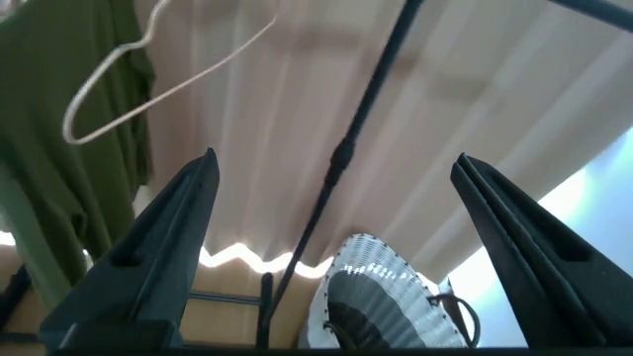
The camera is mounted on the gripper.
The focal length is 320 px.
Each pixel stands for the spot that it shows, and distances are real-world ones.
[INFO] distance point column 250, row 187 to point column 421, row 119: 0.547m
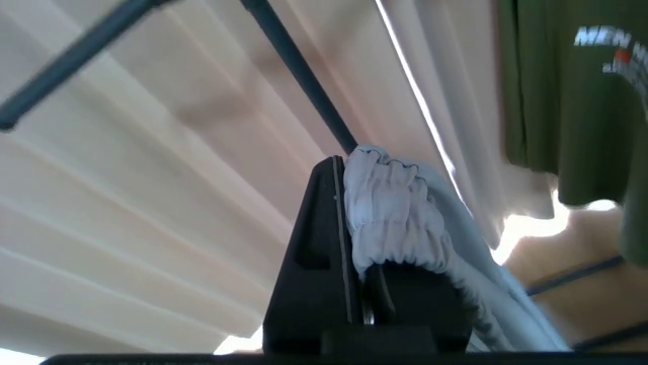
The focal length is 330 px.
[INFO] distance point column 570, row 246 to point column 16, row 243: 1.444m
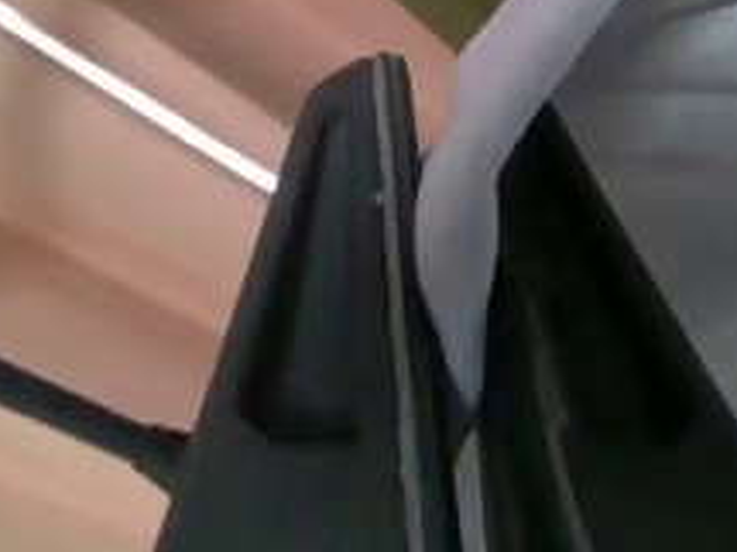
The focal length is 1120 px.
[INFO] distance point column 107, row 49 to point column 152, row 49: 0.028m
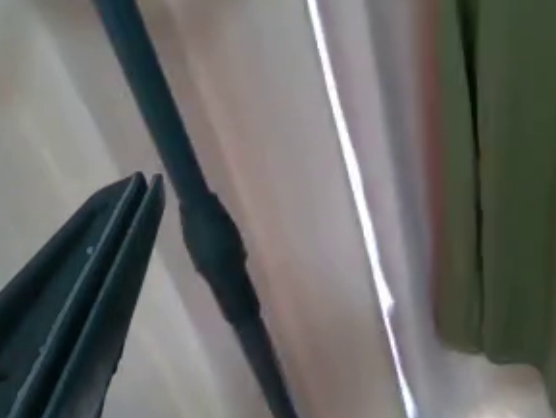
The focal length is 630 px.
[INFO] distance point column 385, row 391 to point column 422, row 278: 0.225m
